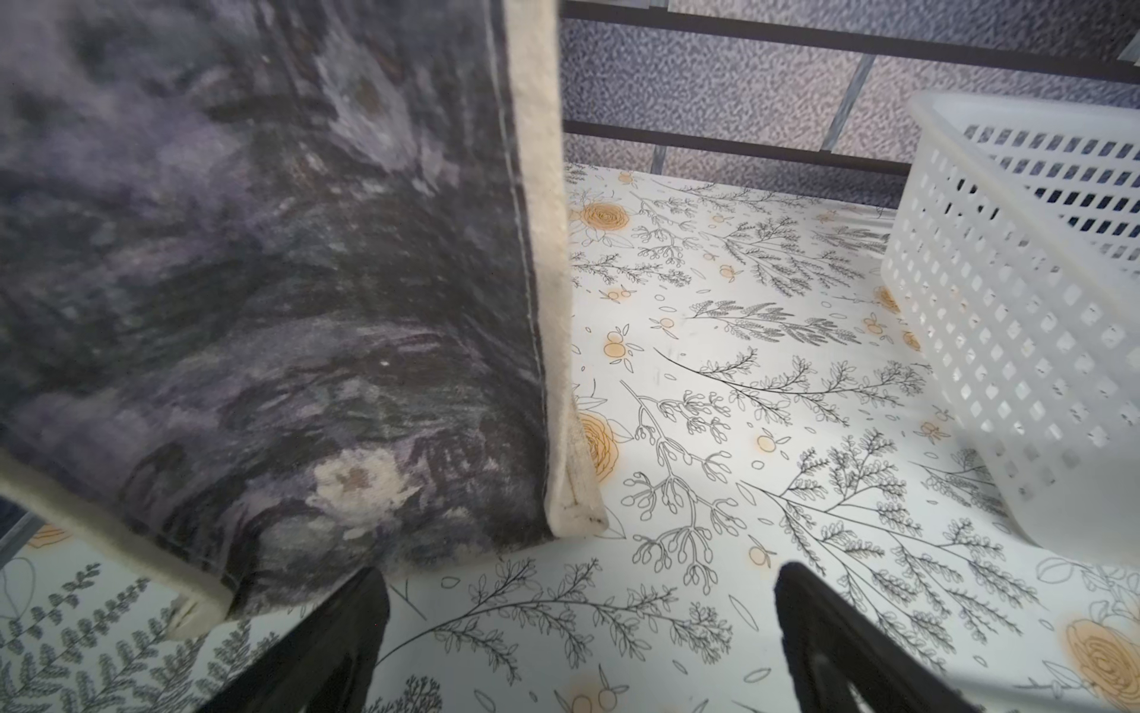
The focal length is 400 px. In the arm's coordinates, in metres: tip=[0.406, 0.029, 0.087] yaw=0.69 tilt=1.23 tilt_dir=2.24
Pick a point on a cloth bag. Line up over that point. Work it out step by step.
Cloth bag: at (278, 309)
Spot straight below the gripper: (565, 646)
Offset right in the picture ≈ -0.086 m
Offset up in the picture ≈ 0.058 m
Picture right, in the arm's axes = (cos(yaw), sin(yaw)) = (cos(0.69), sin(0.69)) = (0.771, 0.637)
Picture up, in the arm's axes = (-sin(yaw), cos(yaw)) = (-0.637, 0.771)
Move = offset right × picture right + offset up × picture up = -0.086 × (0.771, 0.637) + 0.058 × (-0.637, 0.771) = (-0.103, -0.010) m
New position = tip + move = (0.406, 0.029) + (-0.103, -0.010) = (0.303, 0.019) m
Distance to move = √((-0.103)² + (-0.010)²) = 0.103 m
Lined up before moving (within 0.02 m)? 0.103 ≥ 0.02, so no
